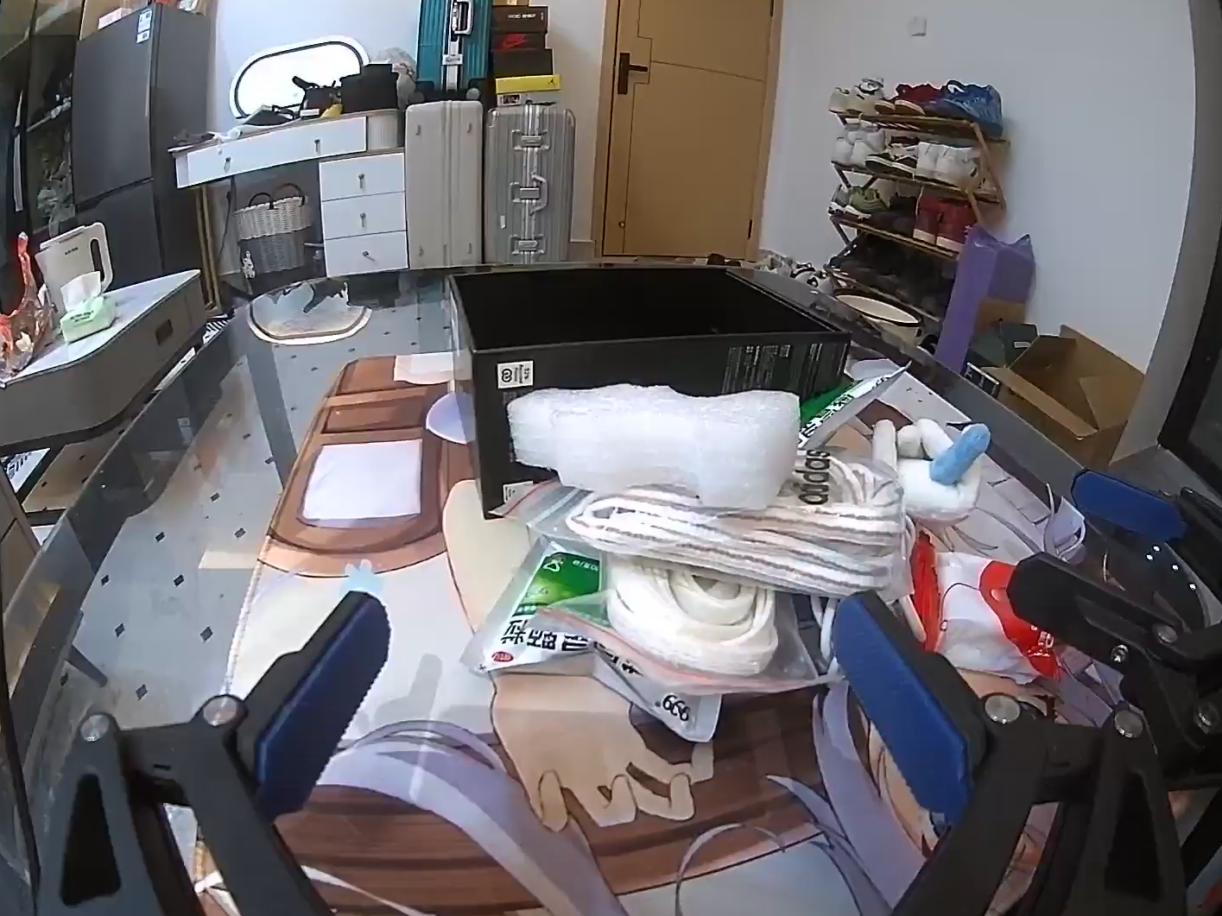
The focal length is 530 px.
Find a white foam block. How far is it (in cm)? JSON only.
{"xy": [660, 438], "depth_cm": 14.6}
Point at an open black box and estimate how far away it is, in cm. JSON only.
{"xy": [660, 351], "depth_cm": 20.1}
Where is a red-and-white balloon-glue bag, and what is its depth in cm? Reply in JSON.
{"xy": [997, 619], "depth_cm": 14.5}
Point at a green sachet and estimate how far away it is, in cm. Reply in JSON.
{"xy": [543, 610], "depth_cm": 13.9}
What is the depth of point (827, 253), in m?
2.205
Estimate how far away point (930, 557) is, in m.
0.182
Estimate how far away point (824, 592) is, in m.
0.136
